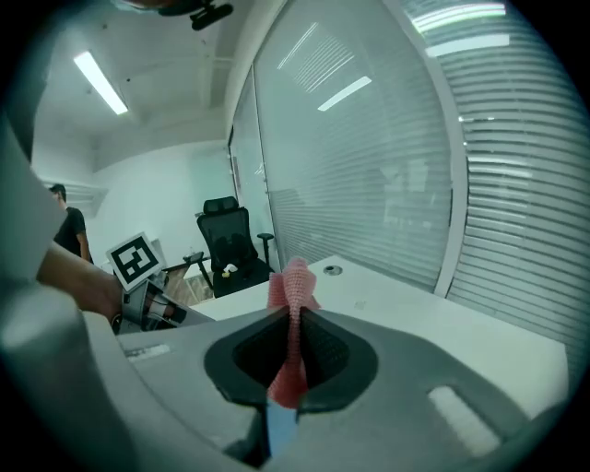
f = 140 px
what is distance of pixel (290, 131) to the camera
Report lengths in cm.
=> Approx. 64.1 centimetres
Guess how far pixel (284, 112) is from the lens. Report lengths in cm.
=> Approx. 63.9 centimetres
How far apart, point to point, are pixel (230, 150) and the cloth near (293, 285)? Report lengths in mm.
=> Approx. 3308 millimetres
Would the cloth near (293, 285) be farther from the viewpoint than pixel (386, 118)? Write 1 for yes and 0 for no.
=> 0
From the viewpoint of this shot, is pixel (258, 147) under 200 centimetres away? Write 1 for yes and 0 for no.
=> 1
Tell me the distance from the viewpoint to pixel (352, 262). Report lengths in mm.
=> Approx. 495 millimetres
